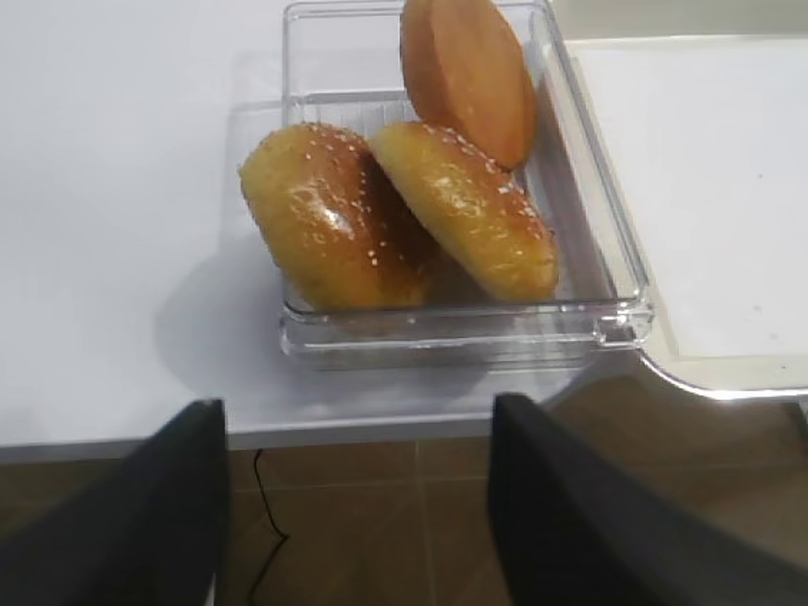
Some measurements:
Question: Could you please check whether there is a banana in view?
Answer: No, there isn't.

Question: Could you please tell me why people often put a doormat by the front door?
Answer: It lets people wipe dirt and water off their shoes before coming inside.

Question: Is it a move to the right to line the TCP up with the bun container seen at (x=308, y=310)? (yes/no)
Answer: no

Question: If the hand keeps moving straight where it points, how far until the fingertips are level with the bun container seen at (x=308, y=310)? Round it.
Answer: 14 cm

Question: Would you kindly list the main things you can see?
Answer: Bread buns, a clear container, dark gripper fingers

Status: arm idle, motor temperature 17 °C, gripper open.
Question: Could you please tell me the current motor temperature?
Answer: 17 °C

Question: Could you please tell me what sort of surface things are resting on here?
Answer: A smooth white tabletop

